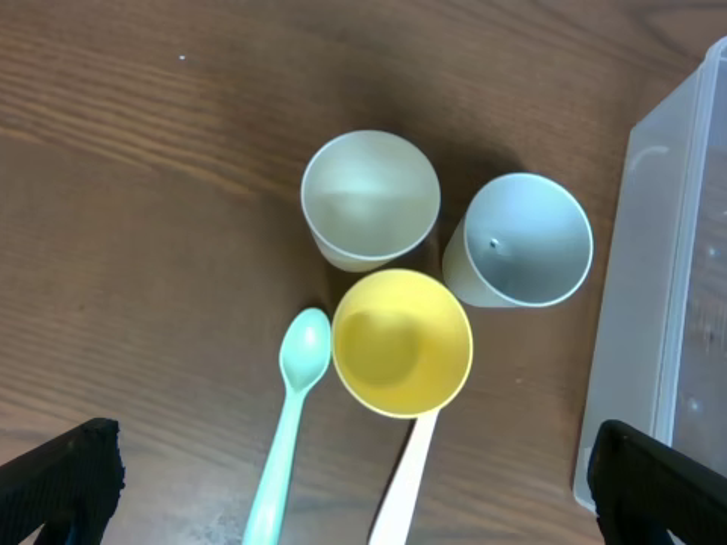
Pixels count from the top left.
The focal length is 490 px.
<question>distance from camera to pixel (312, 50)? Tell me briefly.</question>
<answer>Close to 0.382 m.</answer>
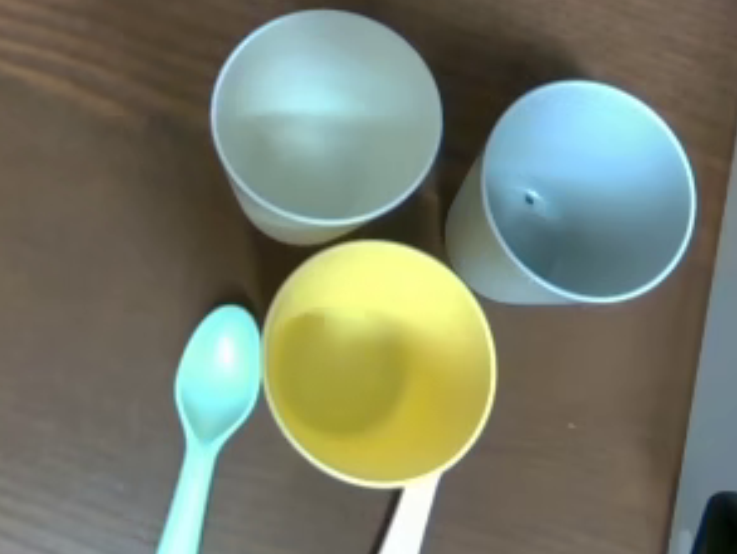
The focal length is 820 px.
<question>distance from camera to pixel (51, 484)? Tell me briefly.</question>
<answer>Close to 0.312 m.</answer>
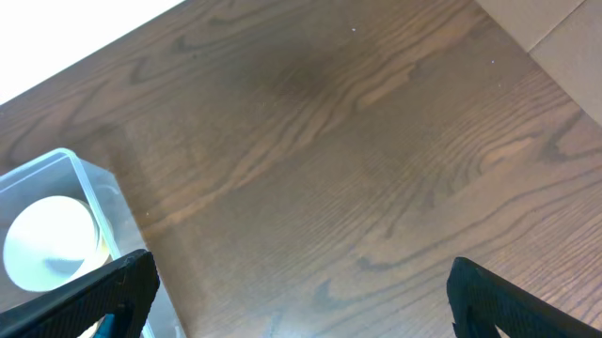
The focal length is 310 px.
<question>distance from camera to pixel (65, 301)? Tell me briefly.</question>
<answer>Close to 0.065 m.</answer>
